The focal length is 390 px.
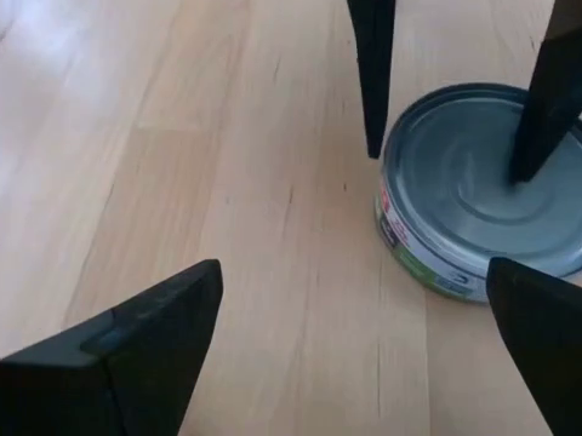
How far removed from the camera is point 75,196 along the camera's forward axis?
0.619ft

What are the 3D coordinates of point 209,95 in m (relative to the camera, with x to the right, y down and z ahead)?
(-0.043, -0.066, 0.213)

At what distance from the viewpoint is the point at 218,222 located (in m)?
0.178

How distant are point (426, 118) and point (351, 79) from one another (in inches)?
2.76

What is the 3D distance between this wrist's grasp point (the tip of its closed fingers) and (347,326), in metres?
0.052

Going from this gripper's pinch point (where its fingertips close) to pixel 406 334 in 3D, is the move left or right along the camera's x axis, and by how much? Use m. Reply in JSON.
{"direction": "right", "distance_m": 0.029}

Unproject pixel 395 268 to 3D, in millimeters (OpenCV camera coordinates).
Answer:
(44, 21, 163)

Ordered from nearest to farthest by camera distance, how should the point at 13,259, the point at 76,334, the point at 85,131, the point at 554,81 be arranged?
1. the point at 76,334
2. the point at 554,81
3. the point at 13,259
4. the point at 85,131

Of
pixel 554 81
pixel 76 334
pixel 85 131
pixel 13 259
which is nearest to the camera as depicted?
pixel 76 334

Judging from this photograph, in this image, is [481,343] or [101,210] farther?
[101,210]

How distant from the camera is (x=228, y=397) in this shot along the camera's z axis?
145 millimetres

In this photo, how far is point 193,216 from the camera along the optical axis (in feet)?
0.592

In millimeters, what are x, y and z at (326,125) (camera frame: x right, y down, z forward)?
(18, -47, 199)

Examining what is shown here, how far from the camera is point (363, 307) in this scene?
157 mm

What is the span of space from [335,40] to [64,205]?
16.7 cm

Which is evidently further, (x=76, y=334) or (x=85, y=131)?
(x=85, y=131)

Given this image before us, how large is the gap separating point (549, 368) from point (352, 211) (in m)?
0.107

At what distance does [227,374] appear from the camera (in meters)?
0.149

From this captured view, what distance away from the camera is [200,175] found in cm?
19.0

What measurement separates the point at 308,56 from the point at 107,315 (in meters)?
0.188

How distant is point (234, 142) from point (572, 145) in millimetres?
147

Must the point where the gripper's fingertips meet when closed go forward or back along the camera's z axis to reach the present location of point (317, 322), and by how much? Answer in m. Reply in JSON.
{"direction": "forward", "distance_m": 0.047}

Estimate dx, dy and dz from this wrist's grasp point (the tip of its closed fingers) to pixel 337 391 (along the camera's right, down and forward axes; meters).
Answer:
(0.001, 0.045, 0.035)

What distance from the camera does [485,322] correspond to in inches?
5.93

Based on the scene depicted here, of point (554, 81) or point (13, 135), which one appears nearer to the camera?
point (554, 81)

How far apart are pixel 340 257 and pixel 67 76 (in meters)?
0.183

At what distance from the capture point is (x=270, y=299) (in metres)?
0.161
